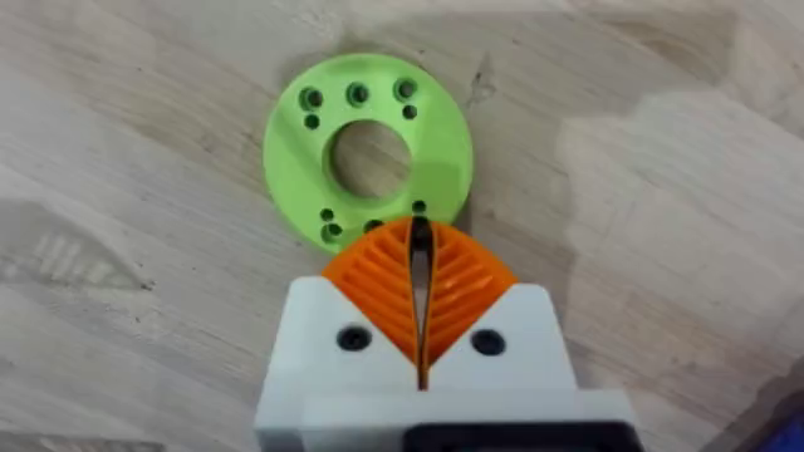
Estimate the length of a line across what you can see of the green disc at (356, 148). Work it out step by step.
True size ≈ 9.1 cm
Edges: (265, 173), (464, 120)
Apparent size = √((464 - 265)² + (173 - 120)²) = 206 px
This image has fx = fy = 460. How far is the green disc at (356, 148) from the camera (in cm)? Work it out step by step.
Depth = focal length × true size / apparent size = 460 × 9.1 / 206 = 20.3 cm
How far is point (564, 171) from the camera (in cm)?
20.8
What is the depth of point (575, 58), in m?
0.20
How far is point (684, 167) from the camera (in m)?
0.21
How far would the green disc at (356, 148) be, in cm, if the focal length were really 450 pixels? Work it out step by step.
Depth = focal length × true size / apparent size = 450 × 9.1 / 206 = 19.9 cm
